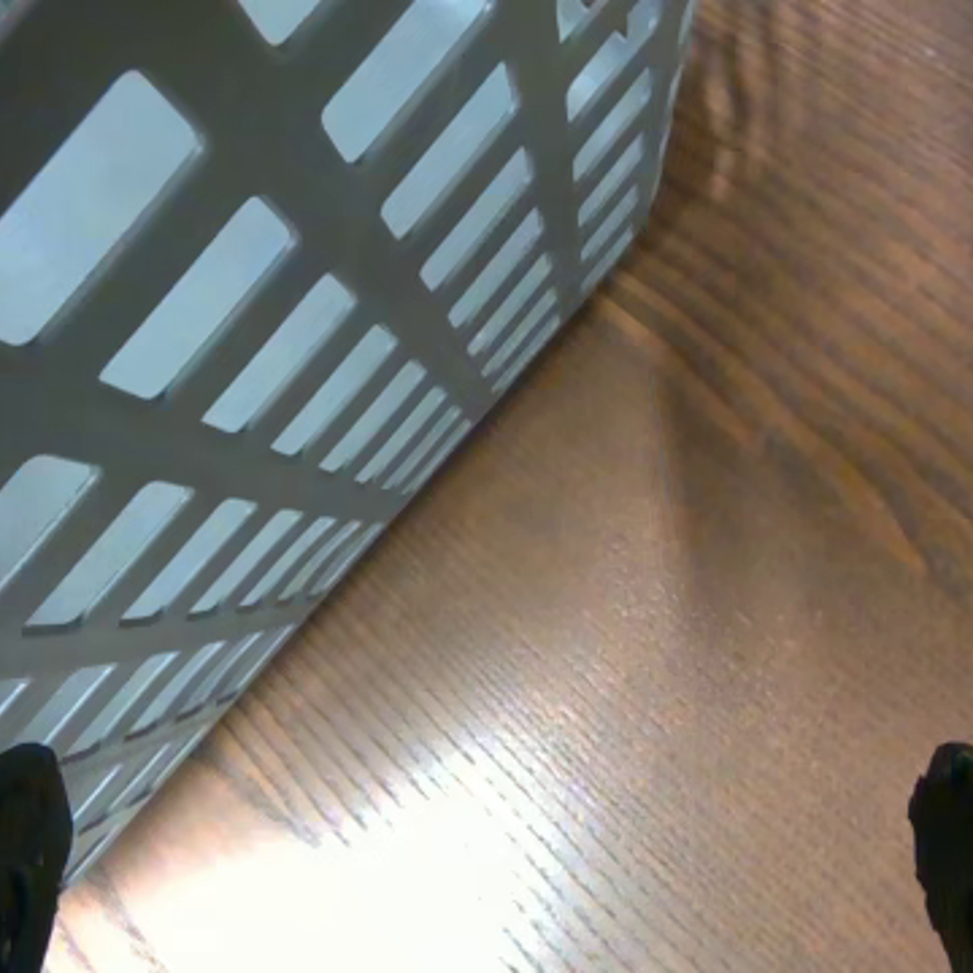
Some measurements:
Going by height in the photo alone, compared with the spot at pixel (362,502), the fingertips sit lower.
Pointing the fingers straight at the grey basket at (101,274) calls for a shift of 3.5 cm left and 5.4 cm up.
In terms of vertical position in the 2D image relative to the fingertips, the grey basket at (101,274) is further up.
